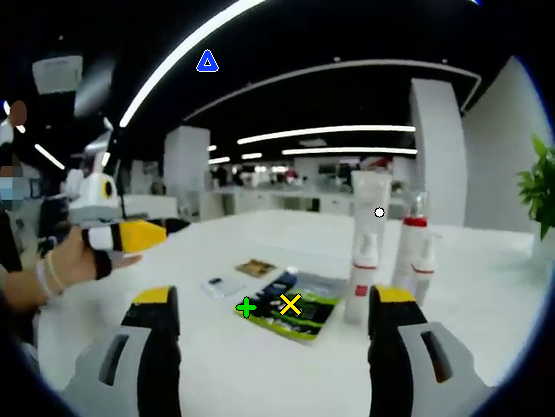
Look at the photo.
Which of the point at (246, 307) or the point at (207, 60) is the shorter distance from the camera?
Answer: the point at (246, 307)
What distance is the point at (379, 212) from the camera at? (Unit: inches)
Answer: 9.2 inches
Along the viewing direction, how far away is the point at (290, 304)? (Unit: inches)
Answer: 9.5 inches
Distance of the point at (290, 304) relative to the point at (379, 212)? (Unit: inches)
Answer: 7.3 inches
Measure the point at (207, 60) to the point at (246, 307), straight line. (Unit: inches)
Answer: 126.4 inches
